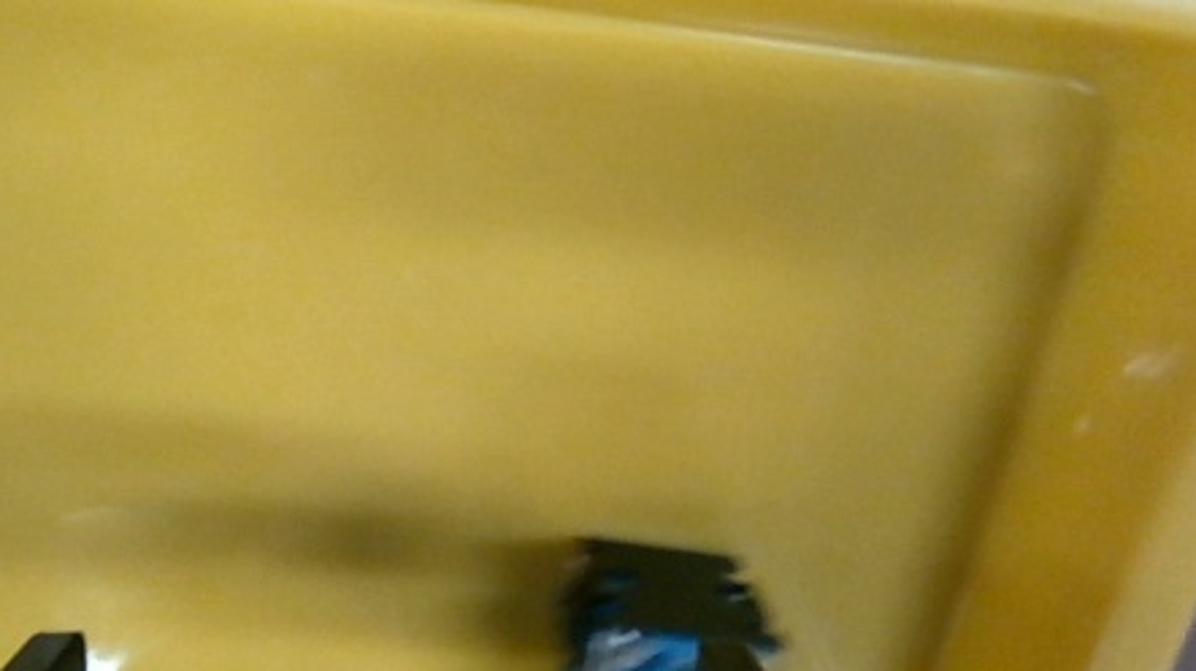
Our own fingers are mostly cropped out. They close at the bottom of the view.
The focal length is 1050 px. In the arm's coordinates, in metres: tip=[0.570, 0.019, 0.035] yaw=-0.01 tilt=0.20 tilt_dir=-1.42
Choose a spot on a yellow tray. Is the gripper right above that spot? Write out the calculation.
Yellow tray: at (179, 225)
Where the gripper would land: (407, 535)
Error right in the picture ≈ -0.037 m
Error up in the picture ≈ 0.063 m
Picture right, in the arm's axes = (cos(yaw), sin(yaw)) = (cos(-0.01), sin(-0.01)) = (1.000, -0.010)
Picture up, in the arm's axes = (-sin(yaw), cos(yaw)) = (0.010, 1.000)
Move = error right × picture right + error up × picture up = -0.037 × (1.000, -0.010) + 0.063 × (0.010, 1.000) = (-0.036, 0.063) m
Target = tip + move = (0.570, 0.019) + (-0.036, 0.063) = (0.534, 0.082) m
Length of the move = √((-0.036)² + 0.063²) = 0.073 m
Lined up (within 0.02 m)? 0.073 ≥ 0.02, so no
